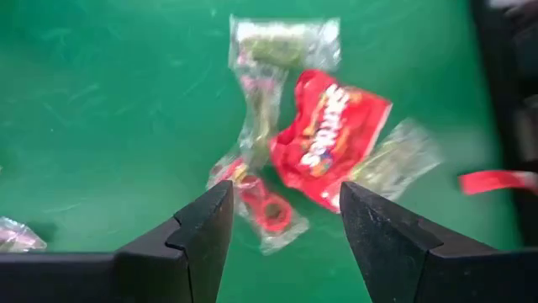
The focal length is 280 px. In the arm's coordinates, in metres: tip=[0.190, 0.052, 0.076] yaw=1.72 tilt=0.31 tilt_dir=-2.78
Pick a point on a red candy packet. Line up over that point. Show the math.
Red candy packet: pixel (325, 142)
Where the gripper would land: (290, 170)
Error right in the image ≈ 0.023 m
Error up in the image ≈ 0.019 m
Image right, in the arm's axes = (cos(yaw), sin(yaw)) = (cos(1.72), sin(1.72)) = (-0.149, 0.989)
Image up, in the arm's axes = (-sin(yaw), cos(yaw)) = (-0.989, -0.149)
Move = error right × image right + error up × image up = 0.023 × (-0.149, 0.989) + 0.019 × (-0.989, -0.149) = (-0.022, 0.020) m
Goal = tip + move = (0.190, 0.052) + (-0.022, 0.020) = (0.168, 0.072) m
Length of the move = √((-0.022)² + 0.020²) = 0.030 m
Lined up to begin with (within 0.02 m)? 0.030 ≥ 0.02, so no
